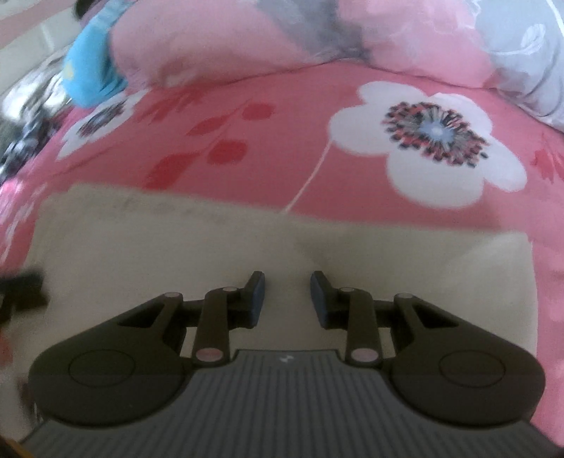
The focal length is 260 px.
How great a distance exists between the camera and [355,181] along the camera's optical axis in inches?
9.08

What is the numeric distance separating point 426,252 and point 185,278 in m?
0.148

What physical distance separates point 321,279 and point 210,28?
40.8 cm

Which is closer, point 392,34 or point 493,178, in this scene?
point 493,178

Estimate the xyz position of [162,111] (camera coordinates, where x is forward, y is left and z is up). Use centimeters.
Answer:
(38.9, 21.2, 18.3)

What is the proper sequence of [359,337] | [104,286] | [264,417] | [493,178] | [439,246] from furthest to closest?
1. [493,178]
2. [104,286]
3. [439,246]
4. [359,337]
5. [264,417]

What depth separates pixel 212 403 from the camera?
0.129ft

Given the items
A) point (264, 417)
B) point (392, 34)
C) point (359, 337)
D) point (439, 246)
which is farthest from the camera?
point (392, 34)

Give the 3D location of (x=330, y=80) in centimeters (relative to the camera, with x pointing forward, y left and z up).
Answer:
(35.9, -6.5, 20.9)

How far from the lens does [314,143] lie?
0.900ft

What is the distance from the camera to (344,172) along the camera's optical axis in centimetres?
24.1

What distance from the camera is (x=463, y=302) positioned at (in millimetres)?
106

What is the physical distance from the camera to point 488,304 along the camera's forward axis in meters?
0.101

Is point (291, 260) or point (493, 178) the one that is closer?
point (291, 260)

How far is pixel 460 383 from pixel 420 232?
0.116 m

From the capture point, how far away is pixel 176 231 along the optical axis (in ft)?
0.615

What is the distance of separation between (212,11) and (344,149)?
12.35 inches

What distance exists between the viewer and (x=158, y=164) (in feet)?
0.948

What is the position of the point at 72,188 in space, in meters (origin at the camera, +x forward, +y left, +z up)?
(0.223, 0.240, 0.033)

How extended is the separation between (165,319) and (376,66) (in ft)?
1.473

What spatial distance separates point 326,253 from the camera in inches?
5.88

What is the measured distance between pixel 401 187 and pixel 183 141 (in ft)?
0.867

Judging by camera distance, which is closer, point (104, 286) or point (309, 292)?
point (309, 292)
